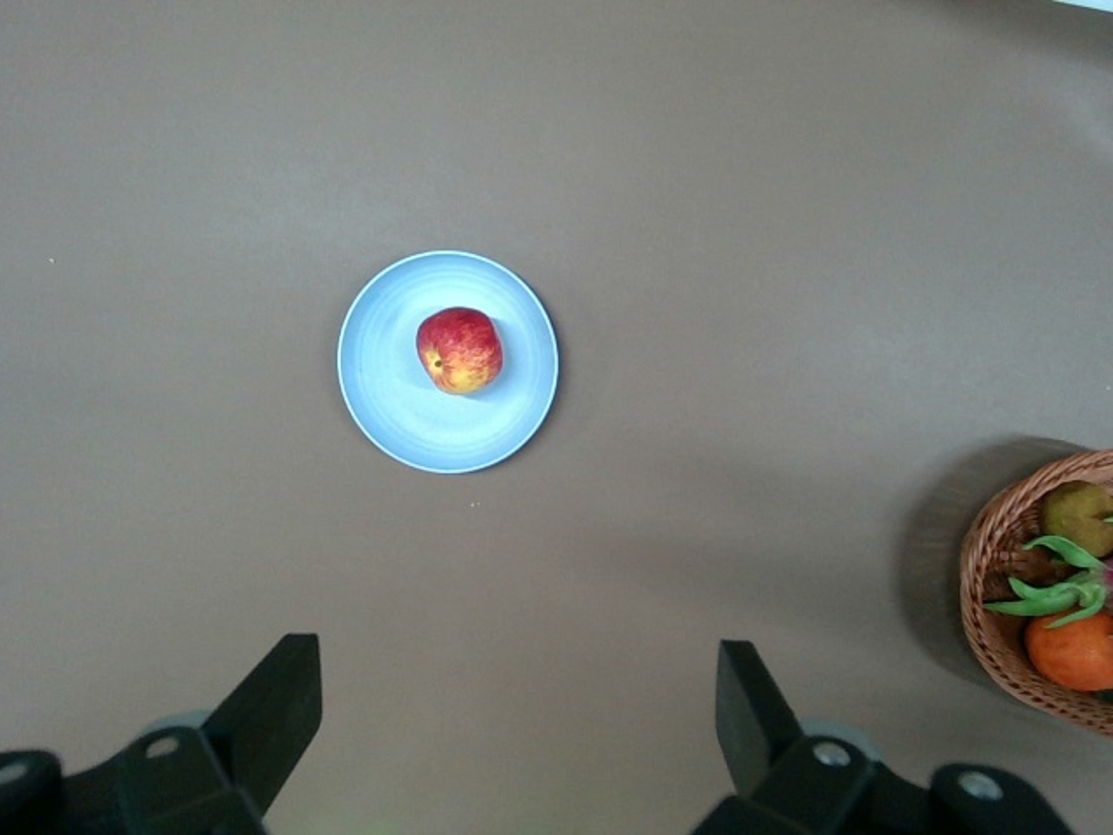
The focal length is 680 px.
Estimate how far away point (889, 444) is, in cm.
63.1
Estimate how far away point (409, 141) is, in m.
0.607
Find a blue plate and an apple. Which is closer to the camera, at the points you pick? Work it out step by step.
Blue plate: at (418, 418), depth ~ 62.7 cm
Apple: at (459, 350), depth ~ 55.3 cm
Depths: 55.3 < 62.7
Closer: apple
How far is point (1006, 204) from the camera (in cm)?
60.3
